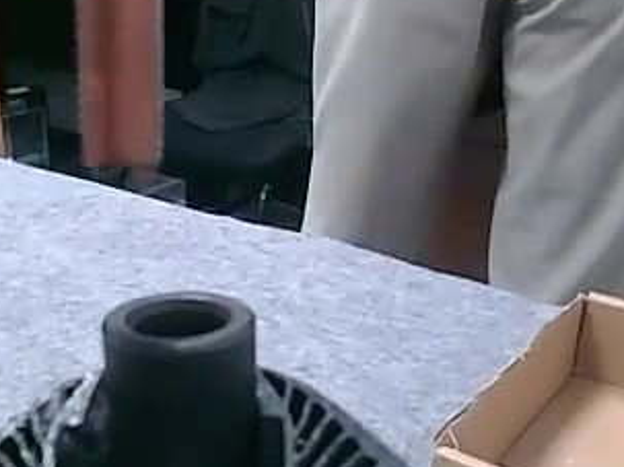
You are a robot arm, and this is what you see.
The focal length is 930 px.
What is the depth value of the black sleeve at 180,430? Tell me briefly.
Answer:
That's 0.115 m.
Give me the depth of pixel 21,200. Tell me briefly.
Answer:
Roughly 0.645 m.
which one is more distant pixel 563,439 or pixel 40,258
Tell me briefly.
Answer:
pixel 40,258
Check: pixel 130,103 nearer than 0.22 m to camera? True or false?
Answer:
True.
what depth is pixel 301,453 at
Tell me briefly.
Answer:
It's roughly 0.112 m from the lens.
